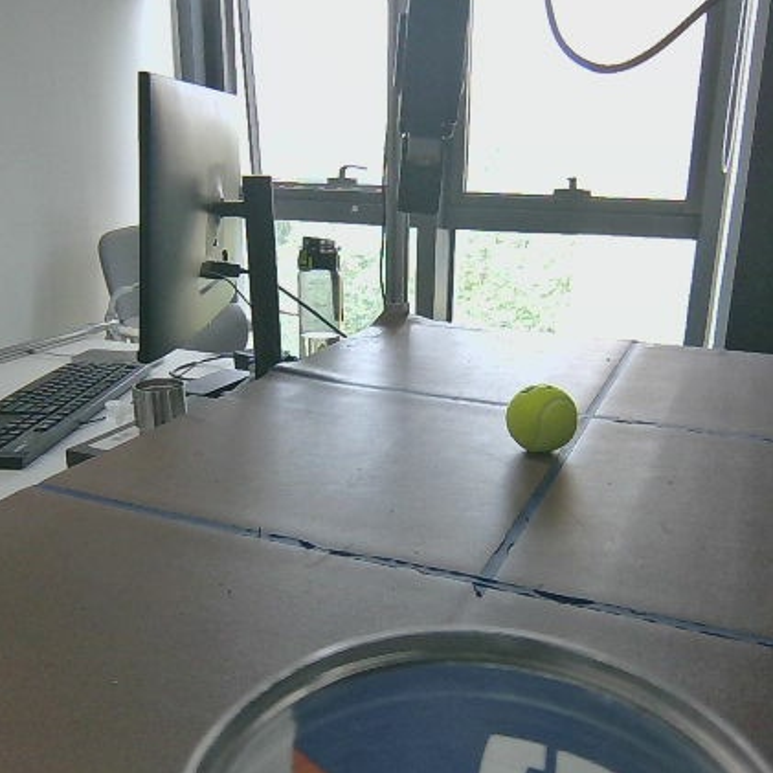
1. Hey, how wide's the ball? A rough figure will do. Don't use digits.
Sixty-seven millimetres
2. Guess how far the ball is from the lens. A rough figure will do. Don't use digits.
Seven hundred ninety-six millimetres
